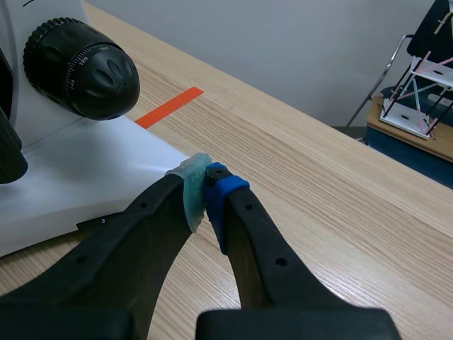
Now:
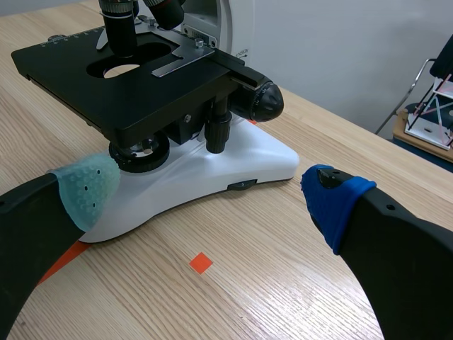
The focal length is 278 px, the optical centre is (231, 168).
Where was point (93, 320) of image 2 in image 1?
out of view
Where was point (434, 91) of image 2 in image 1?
[411, 71]
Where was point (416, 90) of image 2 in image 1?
[392, 71]
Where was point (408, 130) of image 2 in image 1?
[383, 118]
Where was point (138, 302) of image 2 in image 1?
out of view
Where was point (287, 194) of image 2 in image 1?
hidden
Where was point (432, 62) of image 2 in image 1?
[410, 39]
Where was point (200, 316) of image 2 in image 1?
out of view
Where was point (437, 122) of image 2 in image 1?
[415, 108]
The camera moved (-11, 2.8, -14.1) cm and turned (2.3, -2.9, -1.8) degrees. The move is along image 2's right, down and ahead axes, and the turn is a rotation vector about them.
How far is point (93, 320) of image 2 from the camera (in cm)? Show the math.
In image 1: out of view, so can't triangulate
Depth by eye ≈ 26.2 cm
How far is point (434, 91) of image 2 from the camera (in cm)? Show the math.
In image 1: (411, 71)
Lens distortion: small
With the camera's turn undone = (411, 71) rotated by (-2.3, 2.9, 1.8) degrees = (432, 86)
Shift in y = 86 - 91 = -5 px, too small to triangulate
Depth by eye ≈ 91.2 cm
